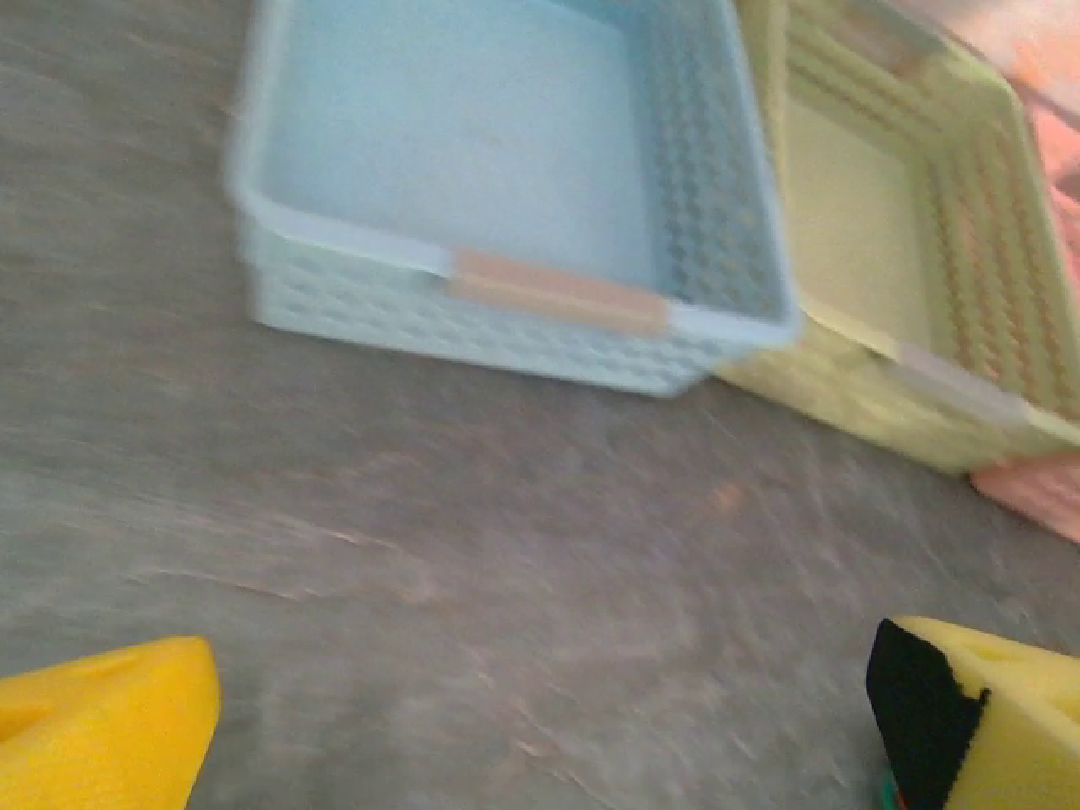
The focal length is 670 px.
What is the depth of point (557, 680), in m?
0.255
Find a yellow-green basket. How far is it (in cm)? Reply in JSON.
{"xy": [939, 333], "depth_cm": 43.3}
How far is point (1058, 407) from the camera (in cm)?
35.0
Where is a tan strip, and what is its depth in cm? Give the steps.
Position in the image: (490, 279)
Endpoints: (555, 317), (565, 272)
Size in pixels = sqrt((565 - 555)^2 + (317 - 272)^2) = 46 px
True size: about 1.5 cm
Depth = focal length * true size / size in pixels = 670 * 1.5 / 46 = 21.8 cm
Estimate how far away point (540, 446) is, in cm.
29.1
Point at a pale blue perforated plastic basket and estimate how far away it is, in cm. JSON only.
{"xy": [508, 184], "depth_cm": 34.0}
